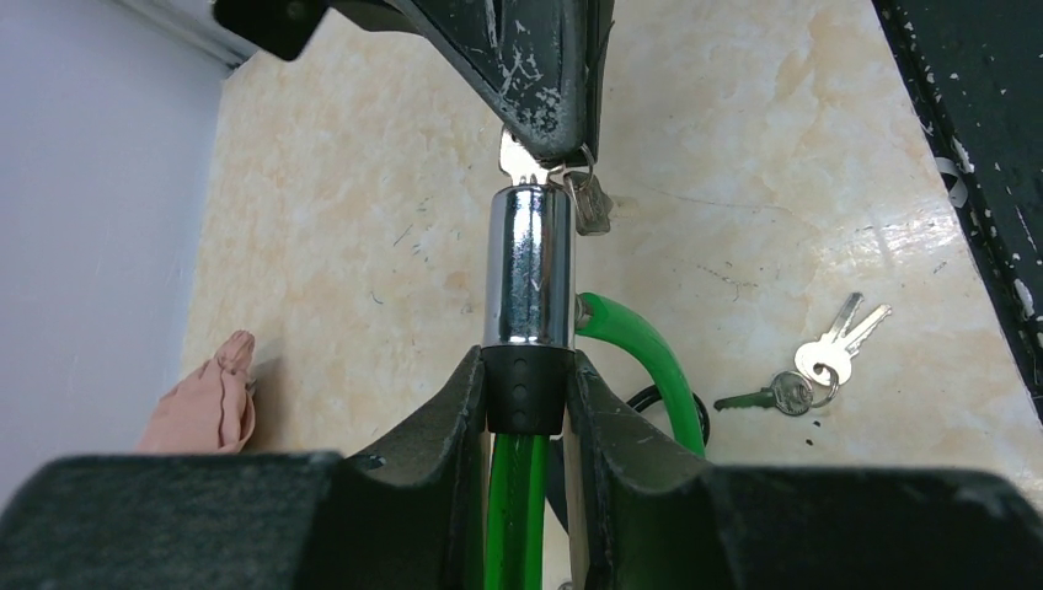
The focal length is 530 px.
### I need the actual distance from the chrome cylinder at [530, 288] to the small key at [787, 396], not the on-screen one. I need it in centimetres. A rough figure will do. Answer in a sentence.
I get 17 centimeters.

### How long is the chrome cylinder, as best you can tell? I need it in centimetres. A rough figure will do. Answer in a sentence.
It's about 4 centimeters long.

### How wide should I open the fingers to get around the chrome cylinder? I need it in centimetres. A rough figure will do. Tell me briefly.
Roughly 2 centimeters.

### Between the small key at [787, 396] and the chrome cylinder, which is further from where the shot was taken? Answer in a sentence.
I'd go with the small key.

